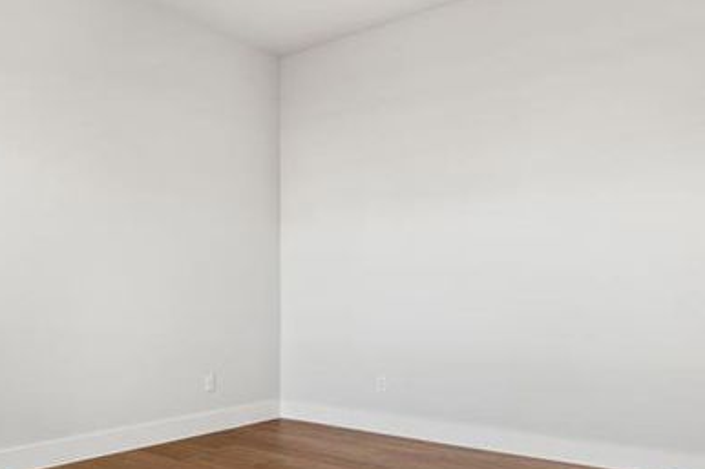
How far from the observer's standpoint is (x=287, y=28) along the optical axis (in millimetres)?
4828

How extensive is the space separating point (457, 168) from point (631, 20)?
1126mm

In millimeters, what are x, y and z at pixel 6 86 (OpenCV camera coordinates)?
(-1716, -744, 3257)

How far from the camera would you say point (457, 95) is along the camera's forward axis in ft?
15.1

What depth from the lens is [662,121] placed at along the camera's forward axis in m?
4.03

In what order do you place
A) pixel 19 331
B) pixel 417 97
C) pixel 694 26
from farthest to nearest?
pixel 417 97
pixel 694 26
pixel 19 331

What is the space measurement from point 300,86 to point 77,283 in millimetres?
2395

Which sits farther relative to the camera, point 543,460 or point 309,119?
point 309,119

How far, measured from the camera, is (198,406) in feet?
14.3

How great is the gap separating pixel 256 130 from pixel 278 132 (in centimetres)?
25

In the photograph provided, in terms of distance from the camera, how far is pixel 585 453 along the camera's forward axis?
4.04m

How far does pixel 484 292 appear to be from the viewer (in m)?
4.43

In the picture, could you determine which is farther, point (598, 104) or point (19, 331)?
point (598, 104)

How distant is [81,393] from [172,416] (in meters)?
0.74

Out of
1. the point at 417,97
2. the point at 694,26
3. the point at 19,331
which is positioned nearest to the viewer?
the point at 19,331

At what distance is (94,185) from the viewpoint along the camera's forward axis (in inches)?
147

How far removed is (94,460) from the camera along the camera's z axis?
3.48 meters

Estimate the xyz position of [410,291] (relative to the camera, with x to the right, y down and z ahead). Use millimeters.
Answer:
(320, 373, 4682)

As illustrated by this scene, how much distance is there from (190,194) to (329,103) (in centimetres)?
126

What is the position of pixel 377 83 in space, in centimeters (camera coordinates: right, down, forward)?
(11, -99, 492)

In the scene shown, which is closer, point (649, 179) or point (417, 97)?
point (649, 179)

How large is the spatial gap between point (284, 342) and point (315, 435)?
0.89 meters

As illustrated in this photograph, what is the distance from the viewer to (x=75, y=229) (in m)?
3.59
